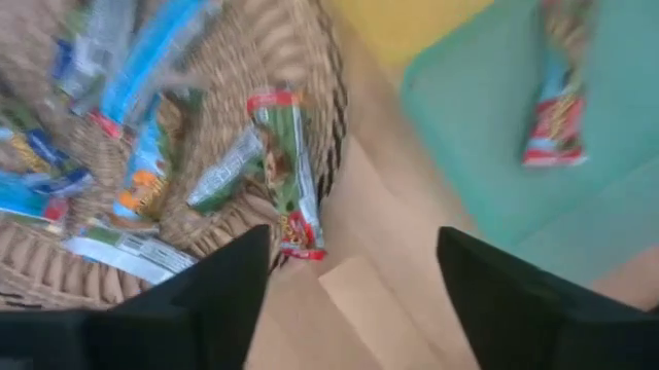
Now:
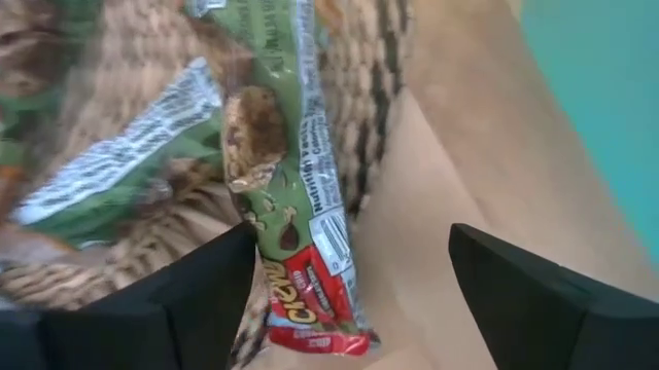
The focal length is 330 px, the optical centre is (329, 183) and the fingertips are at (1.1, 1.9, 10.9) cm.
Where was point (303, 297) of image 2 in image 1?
[295, 233]
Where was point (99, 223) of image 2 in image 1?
[215, 203]
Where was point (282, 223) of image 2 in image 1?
[287, 201]
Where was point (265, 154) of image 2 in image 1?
[281, 173]
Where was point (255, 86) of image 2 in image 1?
[279, 148]
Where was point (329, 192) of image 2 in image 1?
[308, 187]
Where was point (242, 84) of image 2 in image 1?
[274, 146]
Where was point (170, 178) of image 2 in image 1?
[244, 181]
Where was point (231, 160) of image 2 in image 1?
[268, 176]
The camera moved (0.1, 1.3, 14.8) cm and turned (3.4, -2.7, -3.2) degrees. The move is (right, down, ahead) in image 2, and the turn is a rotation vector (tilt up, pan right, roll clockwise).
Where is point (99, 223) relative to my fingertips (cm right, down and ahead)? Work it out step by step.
In image 1: (215, 203)
Lens distortion: small
With the camera's turn undone = (215, 203) rotated by (-3.4, 2.7, 3.2) degrees = (230, 216)
Parallax in x = 230 - 99 = 131 px
Pixels from centre = 230 - 329 = -99 px
Depth = (focal length * move right - pixels from centre * move ahead) / parallax = (330 * 0.1 - (-99) * 14.8) / 131 = (33 - (-1465.2)) / 131 = 1498.2 / 131 = 11.4 cm
Right of the camera = (x - centre x) * depth / focal length = (99 - 329) * 11.4 / 330 = -7.9 cm
Down from the camera = (y - centre y) * depth / focal length = (223 - 183) * 11.4 / 330 = 1.4 cm
Offset = (right, down, depth) - fingertips = (-7.9, 1.4, 11.4) - (1.1, 1.9, 10.9) = (-9.0, -0.5, 0.5) cm
Would the fingertips close on that exact spot? no
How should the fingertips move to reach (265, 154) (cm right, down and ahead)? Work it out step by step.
In image 1: (281, 173)
Lens distortion: small
With the camera's turn undone = (281, 173) rotated by (-3.4, 2.7, 3.2) degrees = (297, 190)
Parallax in y = 190 - 154 = 36 px
Pixels from centre = 190 - 183 = 7 px
Depth = (focal length * move down - pixels from centre * move ahead) / parallax = (330 * 1.3 - 7 * 14.8) / 36 = (429 - 103.6) / 36 = 325.4 / 36 = 9.0 cm
Right of the camera = (x - centre x) * depth / focal length = (265 - 329) * 9.0 / 330 = -1.7 cm
Down from the camera = (y - centre y) * depth / focal length = (154 - 183) * 9.0 / 330 = -0.8 cm
Offset = (right, down, depth) - fingertips = (-1.7, -0.8, 9.0) - (1.1, 1.9, 10.9) = (-2.8, -2.7, -1.9) cm
Would the fingertips close on that exact spot? no
